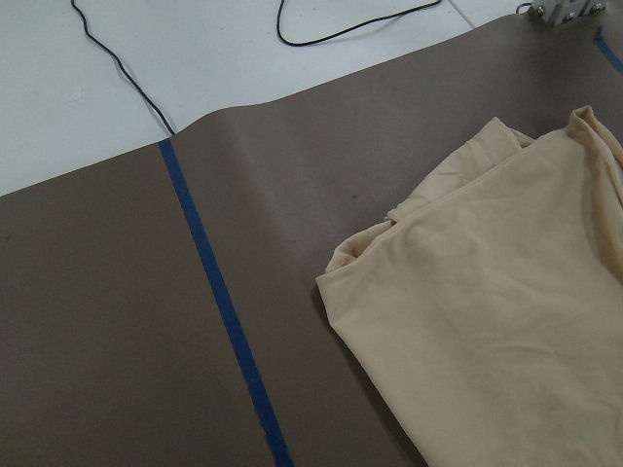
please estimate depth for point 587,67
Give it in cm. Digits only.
40.3
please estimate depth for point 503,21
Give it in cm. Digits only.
42.8
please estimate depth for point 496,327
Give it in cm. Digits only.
30.2
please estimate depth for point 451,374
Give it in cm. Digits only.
28.9
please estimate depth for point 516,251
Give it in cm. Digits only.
32.6
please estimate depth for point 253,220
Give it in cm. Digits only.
34.1
